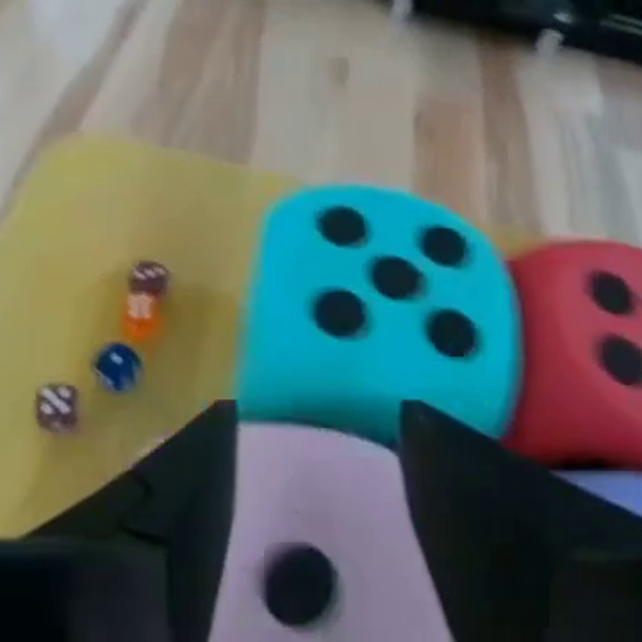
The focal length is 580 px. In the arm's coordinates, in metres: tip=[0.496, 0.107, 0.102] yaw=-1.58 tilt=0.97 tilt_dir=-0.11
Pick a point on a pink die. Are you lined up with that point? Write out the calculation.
Pink die: at (307, 534)
Where the gripper would land if it went straight down: (291, 477)
Offset right in the image ≈ 0.003 m
Offset up in the image ≈ -0.013 m
Image right, in the arm's axes = (cos(yaw), sin(yaw)) = (cos(-1.58), sin(-1.58)) = (-0.009, -1.000)
Image up, in the arm's axes = (-sin(yaw), cos(yaw)) = (1.000, -0.009)
Move = offset right × image right + offset up × image up = 0.003 × (-0.009, -1.000) + (-0.013) × (1.000, -0.009) = (-0.013, -0.003) m
Target = tip + move = (0.496, 0.107) + (-0.013, -0.003) = (0.483, 0.104) m
Length of the move = √((-0.013)² + (-0.003)²) = 0.013 m
Lined up (within 0.02 m)? 0.013 < 0.02, so yes
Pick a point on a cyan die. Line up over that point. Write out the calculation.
Cyan die: at (387, 339)
Where the gripper would land if it went straight down: (291, 477)
Offset right in the image ≈ 0.028 m
Offset up in the image ≈ 0.039 m
Image right, in the arm's axes = (cos(yaw), sin(yaw)) = (cos(-1.58), sin(-1.58)) = (-0.009, -1.000)
Image up, in the arm's axes = (-sin(yaw), cos(yaw)) = (1.000, -0.009)
Move = offset right × image right + offset up × image up = 0.028 × (-0.009, -1.000) + 0.039 × (1.000, -0.009) = (0.039, -0.028) m
Target = tip + move = (0.496, 0.107) + (0.039, -0.028) = (0.535, 0.079) m
Length of the move = √(0.039² + (-0.028)²) = 0.048 m
Already lined up (within 0.02 m)? 0.048 ≥ 0.02, so no
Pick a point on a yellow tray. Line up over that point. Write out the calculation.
Yellow tray: at (50, 250)
Where the gripper would land if it went straight down: (291, 477)
Offset right in the image ≈ -0.091 m
Offset up in the image ≈ 0.124 m
Image right, in the arm's axes = (cos(yaw), sin(yaw)) = (cos(-1.58), sin(-1.58)) = (-0.009, -1.000)
Image up, in the arm's axes = (-sin(yaw), cos(yaw)) = (1.000, -0.009)
Move = offset right × image right + offset up × image up = -0.091 × (-0.009, -1.000) + 0.124 × (1.000, -0.009) = (0.125, 0.090) m
Target = tip + move = (0.496, 0.107) + (0.125, 0.090) = (0.621, 0.197) m
Length of the move = √(0.125² + 0.090²) = 0.154 m
Already lined up (within 0.02 m)? 0.154 ≥ 0.02, so no
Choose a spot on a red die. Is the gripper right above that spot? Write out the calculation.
Red die: at (637, 364)
Where the gripper would land if it went straight down: (291, 477)
Offset right in the image ≈ 0.103 m
Offset up in the image ≈ 0.038 m
Image right, in the arm's axes = (cos(yaw), sin(yaw)) = (cos(-1.58), sin(-1.58)) = (-0.009, -1.000)
Image up, in the arm's axes = (-sin(yaw), cos(yaw)) = (1.000, -0.009)
Move = offset right × image right + offset up × image up = 0.103 × (-0.009, -1.000) + 0.038 × (1.000, -0.009) = (0.037, -0.103) m
Target = tip + move = (0.496, 0.107) + (0.037, -0.103) = (0.533, 0.004) m
Length of the move = √(0.037² + (-0.103)²) = 0.109 m
Lined up (within 0.02 m)? 0.109 ≥ 0.02, so no
